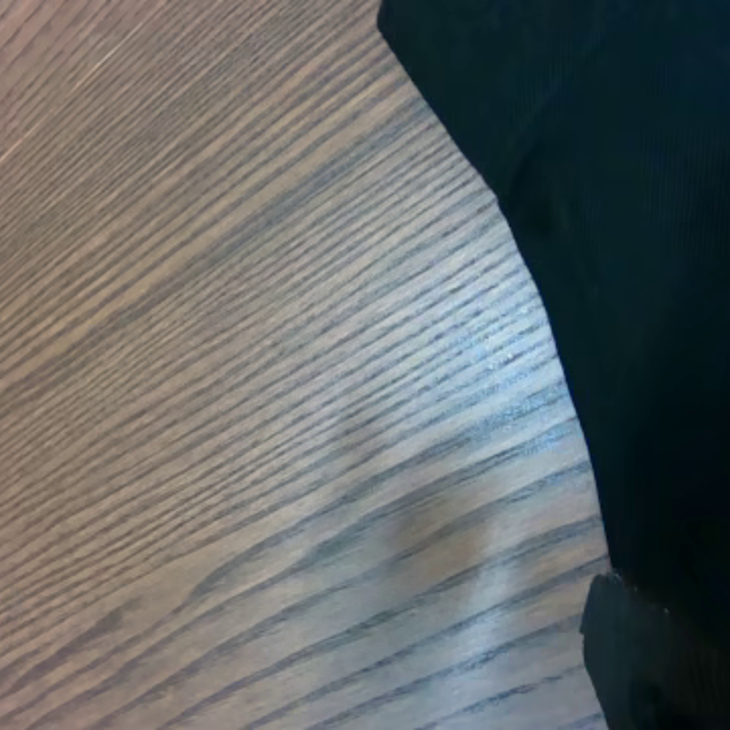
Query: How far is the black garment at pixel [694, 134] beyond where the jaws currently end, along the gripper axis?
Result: 84 mm
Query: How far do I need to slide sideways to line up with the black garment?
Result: 94 mm to the right
